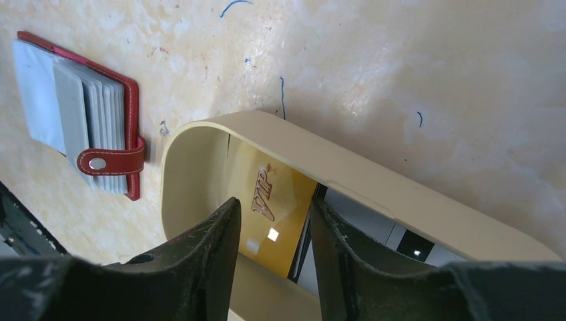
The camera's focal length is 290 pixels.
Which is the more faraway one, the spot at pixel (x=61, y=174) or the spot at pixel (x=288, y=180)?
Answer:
the spot at pixel (x=61, y=174)
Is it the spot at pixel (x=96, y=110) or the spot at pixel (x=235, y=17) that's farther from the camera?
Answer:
the spot at pixel (x=96, y=110)
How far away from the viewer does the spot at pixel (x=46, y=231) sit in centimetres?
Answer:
roughly 39.6 centimetres
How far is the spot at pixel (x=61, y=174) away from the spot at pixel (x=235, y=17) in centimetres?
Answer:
roughly 28.8 centimetres
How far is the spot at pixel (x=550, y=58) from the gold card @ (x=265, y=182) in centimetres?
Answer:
roughly 12.5 centimetres
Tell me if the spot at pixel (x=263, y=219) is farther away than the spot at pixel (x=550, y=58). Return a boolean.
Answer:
true
